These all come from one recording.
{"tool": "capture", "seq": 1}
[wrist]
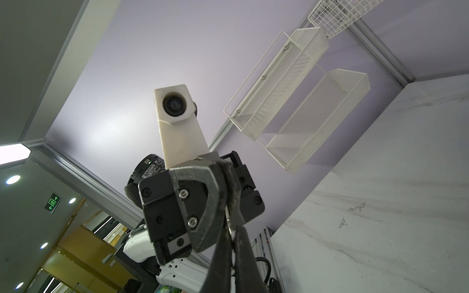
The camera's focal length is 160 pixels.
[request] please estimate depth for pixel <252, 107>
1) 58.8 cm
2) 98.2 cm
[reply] 1
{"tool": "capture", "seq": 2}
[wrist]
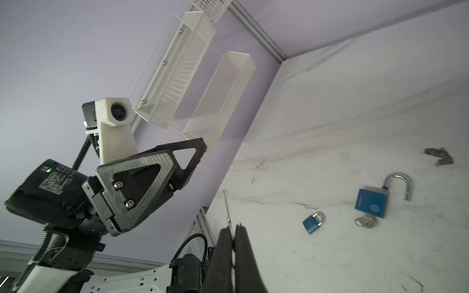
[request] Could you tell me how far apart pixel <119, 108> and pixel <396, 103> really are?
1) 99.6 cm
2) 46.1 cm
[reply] 2
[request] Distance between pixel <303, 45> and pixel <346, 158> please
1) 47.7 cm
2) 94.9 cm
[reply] 1
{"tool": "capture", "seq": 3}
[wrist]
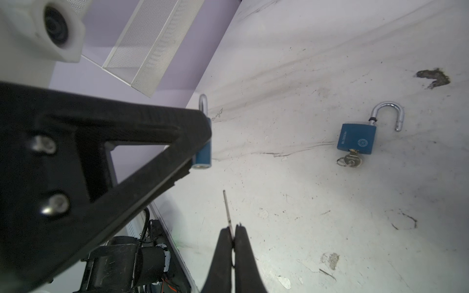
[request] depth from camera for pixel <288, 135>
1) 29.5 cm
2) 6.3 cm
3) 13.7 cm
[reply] 1
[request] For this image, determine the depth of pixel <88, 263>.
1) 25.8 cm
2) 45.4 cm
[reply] 1
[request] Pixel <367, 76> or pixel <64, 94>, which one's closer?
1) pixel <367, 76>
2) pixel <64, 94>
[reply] 2
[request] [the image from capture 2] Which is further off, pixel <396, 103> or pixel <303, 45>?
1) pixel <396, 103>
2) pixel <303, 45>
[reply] 2
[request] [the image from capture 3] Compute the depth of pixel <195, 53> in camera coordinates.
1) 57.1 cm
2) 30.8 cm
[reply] 1
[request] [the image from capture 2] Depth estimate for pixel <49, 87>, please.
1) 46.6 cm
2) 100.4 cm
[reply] 1
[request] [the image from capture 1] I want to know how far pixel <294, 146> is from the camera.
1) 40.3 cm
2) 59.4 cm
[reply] 2
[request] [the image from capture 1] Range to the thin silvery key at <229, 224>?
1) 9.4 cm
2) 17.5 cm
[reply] 1
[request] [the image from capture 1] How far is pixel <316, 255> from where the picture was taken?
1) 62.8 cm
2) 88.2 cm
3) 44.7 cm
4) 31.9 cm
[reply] 3
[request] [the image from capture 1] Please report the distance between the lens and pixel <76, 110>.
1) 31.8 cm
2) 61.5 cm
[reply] 2
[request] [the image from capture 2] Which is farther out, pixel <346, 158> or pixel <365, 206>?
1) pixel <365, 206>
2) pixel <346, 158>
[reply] 2
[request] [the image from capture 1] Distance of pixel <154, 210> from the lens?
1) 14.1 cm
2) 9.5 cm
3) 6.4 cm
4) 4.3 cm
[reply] 1
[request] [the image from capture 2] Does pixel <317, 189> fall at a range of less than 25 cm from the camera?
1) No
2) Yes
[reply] 1
